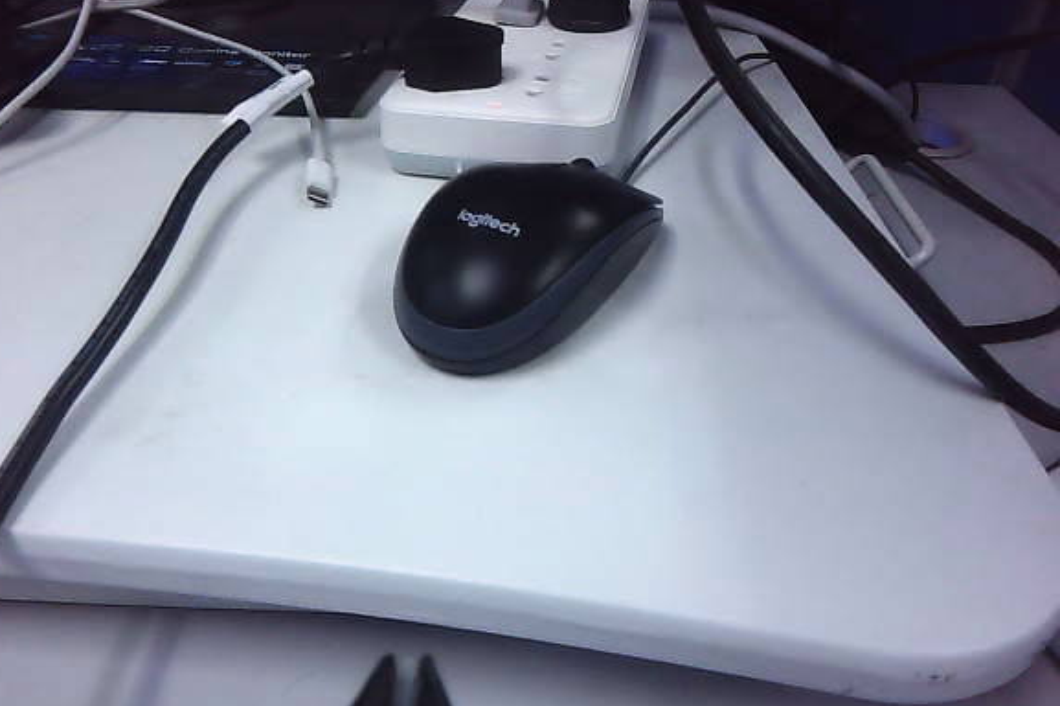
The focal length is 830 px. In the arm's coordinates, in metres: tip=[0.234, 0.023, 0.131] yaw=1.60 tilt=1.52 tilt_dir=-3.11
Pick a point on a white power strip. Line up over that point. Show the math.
White power strip: at (518, 78)
Where the gripper would land: below the image
Gap right in the image ≈ 0.018 m
Gap up in the image ≈ 0.273 m
Image right, in the arm's axes = (cos(yaw), sin(yaw)) = (cos(1.60), sin(1.60)) = (-0.029, 1.000)
Image up, in the arm's axes = (-sin(yaw), cos(yaw)) = (-1.000, -0.029)
Move = gap right * image right + gap up * image up = 0.018 * (-0.029, 1.000) + 0.273 * (-1.000, -0.029) = (-0.274, 0.010) m
Target = tip + move = (0.234, 0.023) + (-0.274, 0.010) = (-0.040, 0.033) m
Length of the move = sqrt((-0.274)^2 + 0.010^2) = 0.274 m
Lined up to begin with (within 0.02 m)? 0.274 >= 0.02, so no
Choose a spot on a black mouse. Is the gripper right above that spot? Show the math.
Black mouse: at (518, 267)
Where the gripper would land: below the image
Gap right in the image ≈ 0.015 m
Gap up in the image ≈ 0.139 m
Image right, in the arm's axes = (cos(yaw), sin(yaw)) = (cos(1.60), sin(1.60)) = (-0.029, 1.000)
Image up, in the arm's axes = (-sin(yaw), cos(yaw)) = (-1.000, -0.029)
Move = gap right * image right + gap up * image up = 0.015 * (-0.029, 1.000) + 0.139 * (-1.000, -0.029) = (-0.139, 0.011) m
Target = tip + move = (0.234, 0.023) + (-0.139, 0.011) = (0.095, 0.034) m
Length of the move = sqrt((-0.139)^2 + 0.011^2) = 0.139 m
Lined up (within 0.02 m)? 0.139 >= 0.02, so no
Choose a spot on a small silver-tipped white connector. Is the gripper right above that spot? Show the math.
Small silver-tipped white connector: at (320, 190)
Where the gripper would land: below the image
Gap right in the image ≈ -0.056 m
Gap up in the image ≈ 0.227 m
Image right, in the arm's axes = (cos(yaw), sin(yaw)) = (cos(1.60), sin(1.60)) = (-0.029, 1.000)
Image up, in the arm's axes = (-sin(yaw), cos(yaw)) = (-1.000, -0.029)
Move = gap right * image right + gap up * image up = -0.056 * (-0.029, 1.000) + 0.227 * (-1.000, -0.029) = (-0.225, -0.063) m
Target = tip + move = (0.234, 0.023) + (-0.225, -0.063) = (0.009, -0.040) m
Length of the move = sqrt((-0.225)^2 + (-0.063)^2) = 0.234 m
Lined up (within 0.02 m)? 0.234 >= 0.02, so no
